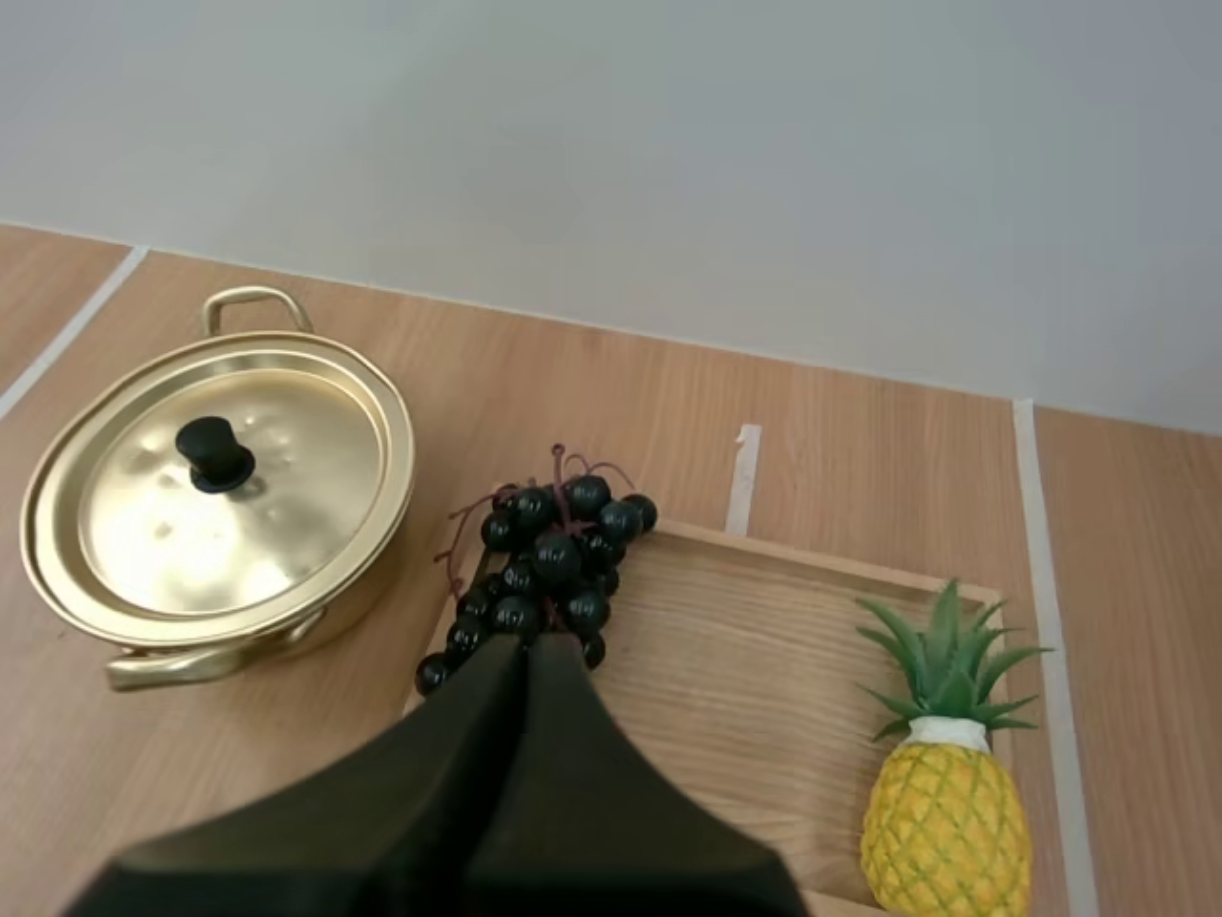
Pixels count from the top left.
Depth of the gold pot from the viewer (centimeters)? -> around 31.8 centimeters
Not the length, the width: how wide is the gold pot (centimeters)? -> around 16.5 centimeters
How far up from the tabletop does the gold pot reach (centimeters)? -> around 10.1 centimeters
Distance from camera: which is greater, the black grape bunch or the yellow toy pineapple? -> the black grape bunch
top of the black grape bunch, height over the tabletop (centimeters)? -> around 6.9 centimeters
